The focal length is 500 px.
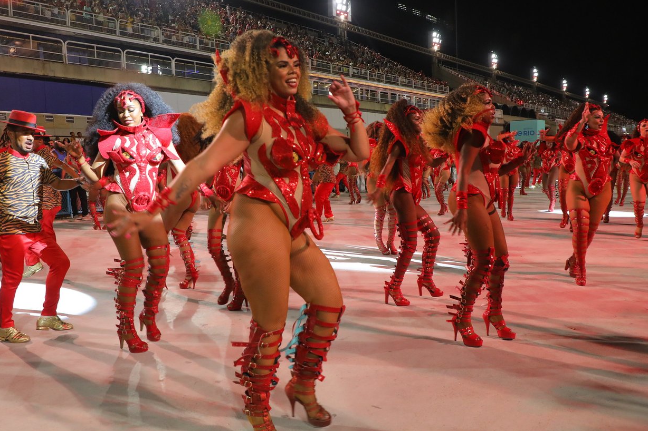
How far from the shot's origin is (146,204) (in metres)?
3.96

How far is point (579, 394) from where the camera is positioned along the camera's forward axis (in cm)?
319

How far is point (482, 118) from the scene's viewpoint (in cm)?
407

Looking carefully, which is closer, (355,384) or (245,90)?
(245,90)

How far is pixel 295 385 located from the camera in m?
2.81

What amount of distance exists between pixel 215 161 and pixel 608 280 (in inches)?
218

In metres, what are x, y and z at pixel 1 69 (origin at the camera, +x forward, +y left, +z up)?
(17.66, 11.69, 5.29)

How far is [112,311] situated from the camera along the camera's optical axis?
509cm

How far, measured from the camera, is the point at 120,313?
3.94 meters

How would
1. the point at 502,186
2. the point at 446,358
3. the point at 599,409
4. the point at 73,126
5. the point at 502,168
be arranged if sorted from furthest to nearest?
the point at 73,126 → the point at 502,186 → the point at 502,168 → the point at 446,358 → the point at 599,409

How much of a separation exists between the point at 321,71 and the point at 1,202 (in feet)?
84.1

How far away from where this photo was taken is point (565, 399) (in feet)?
10.3

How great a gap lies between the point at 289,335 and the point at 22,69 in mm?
18776

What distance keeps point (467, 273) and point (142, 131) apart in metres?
2.87

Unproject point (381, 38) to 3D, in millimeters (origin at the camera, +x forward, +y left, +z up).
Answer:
(43726, -4944, 15440)

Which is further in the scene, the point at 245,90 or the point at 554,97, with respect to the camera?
the point at 554,97

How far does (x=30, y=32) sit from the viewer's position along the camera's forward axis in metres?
19.9

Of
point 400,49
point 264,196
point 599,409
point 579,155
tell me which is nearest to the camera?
point 264,196

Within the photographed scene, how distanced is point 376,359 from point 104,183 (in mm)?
2518

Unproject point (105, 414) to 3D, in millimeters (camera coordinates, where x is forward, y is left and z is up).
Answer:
(2921, 1276, -1166)

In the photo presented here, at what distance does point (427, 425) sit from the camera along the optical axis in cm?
279

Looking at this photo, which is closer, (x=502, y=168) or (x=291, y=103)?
(x=291, y=103)

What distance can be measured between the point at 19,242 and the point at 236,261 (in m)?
2.79
